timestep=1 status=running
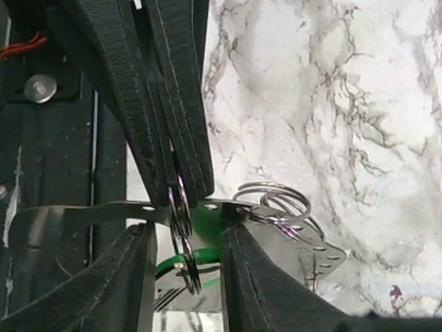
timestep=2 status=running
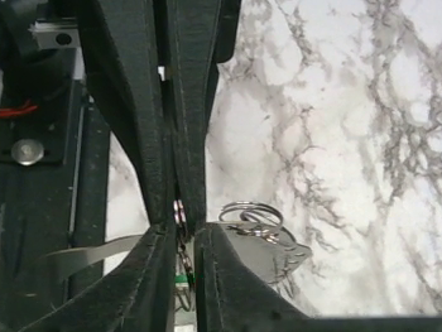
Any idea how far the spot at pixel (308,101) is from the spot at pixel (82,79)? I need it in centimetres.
Roughly 25.4 cm.

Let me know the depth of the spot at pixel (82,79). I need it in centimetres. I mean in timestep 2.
Roughly 54.3 cm.

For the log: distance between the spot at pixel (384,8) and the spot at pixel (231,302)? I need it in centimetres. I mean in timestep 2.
Roughly 66.7 cm.

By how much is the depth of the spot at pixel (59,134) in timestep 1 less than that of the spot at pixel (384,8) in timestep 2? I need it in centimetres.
23.1 cm.

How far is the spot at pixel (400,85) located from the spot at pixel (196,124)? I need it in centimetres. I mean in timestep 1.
Roughly 37.3 cm.

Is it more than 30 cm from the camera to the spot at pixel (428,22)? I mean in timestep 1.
Yes.

